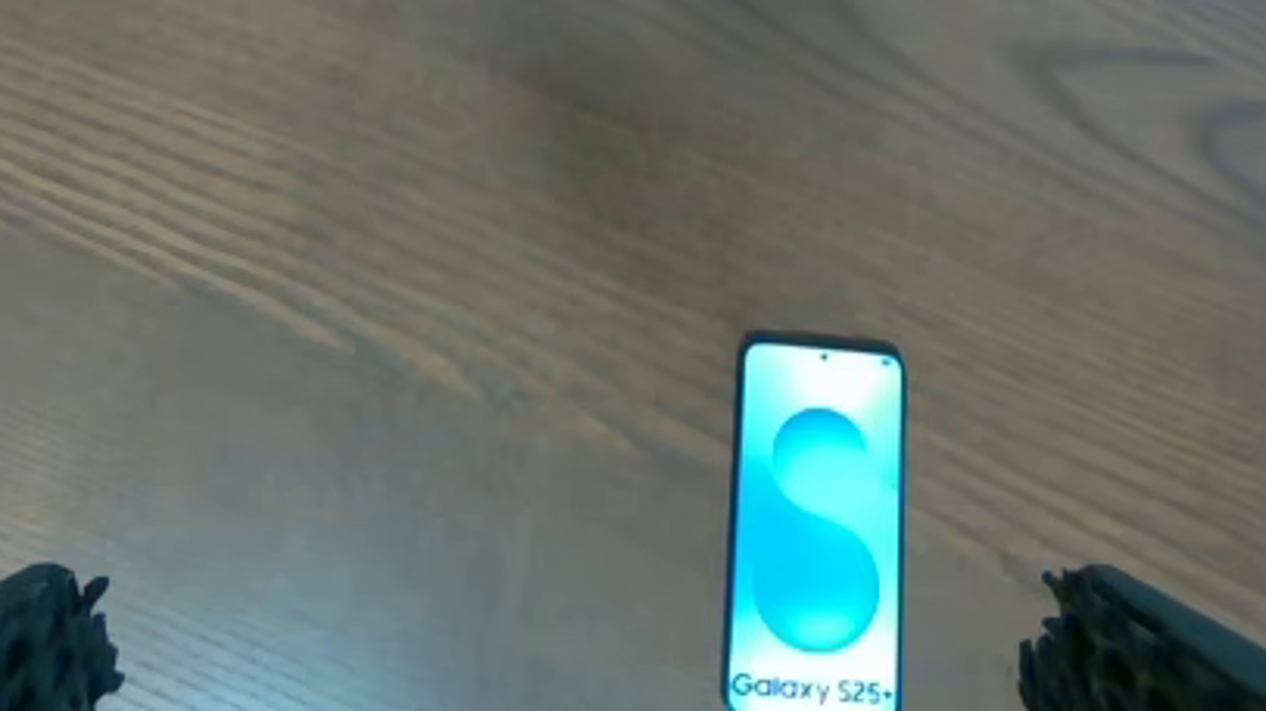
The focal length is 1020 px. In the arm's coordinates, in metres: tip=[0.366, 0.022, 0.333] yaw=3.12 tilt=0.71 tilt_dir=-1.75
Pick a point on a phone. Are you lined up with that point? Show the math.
Phone: at (821, 388)
Where the gripper would land if lowered straight down: (450, 547)
Error right in the image ≈ 0.160 m
Error up in the image ≈ 0.068 m
Image right, in the arm's axes = (cos(yaw), sin(yaw)) = (cos(3.12), sin(3.12)) = (-1.000, 0.022)
Image up, in the arm's axes = (-sin(yaw), cos(yaw)) = (-0.022, -1.000)
Move = error right × image right + error up × image up = 0.160 × (-1.000, 0.022) + 0.068 × (-0.022, -1.000) = (-0.161, -0.064) m
Target = tip + move = (0.366, 0.022) + (-0.161, -0.064) = (0.205, -0.042) m
Distance to move = √((-0.161)² + (-0.064)²) = 0.173 m
Lined up (within 0.02 m)? 0.173 ≥ 0.02, so no
